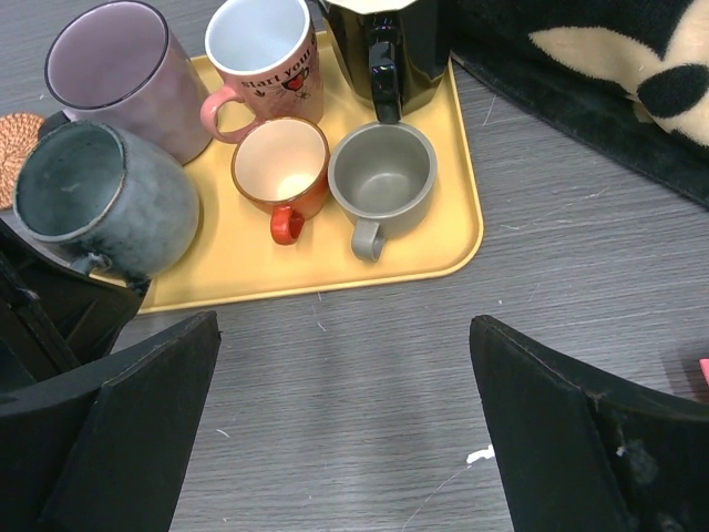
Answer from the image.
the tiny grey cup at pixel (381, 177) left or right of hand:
right
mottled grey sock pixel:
can't see any mottled grey sock
